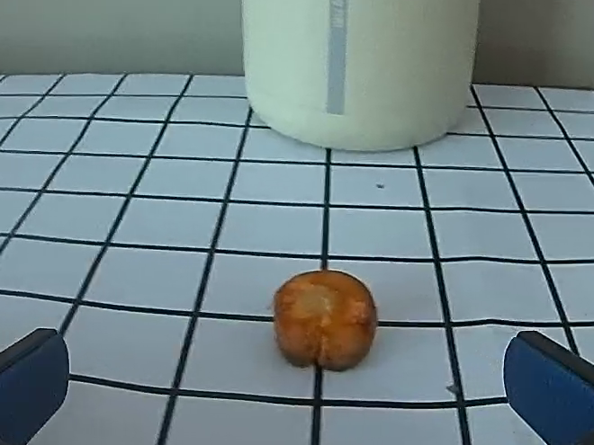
The small round orange fruit near [325, 314] width?
a. 1.9 centimetres b. 5.9 centimetres c. 3.4 centimetres
c. 3.4 centimetres

How far away from the viewer does the small round orange fruit near [325, 314] sit?
a. 21.5 centimetres b. 39.0 centimetres c. 70.8 centimetres
a. 21.5 centimetres

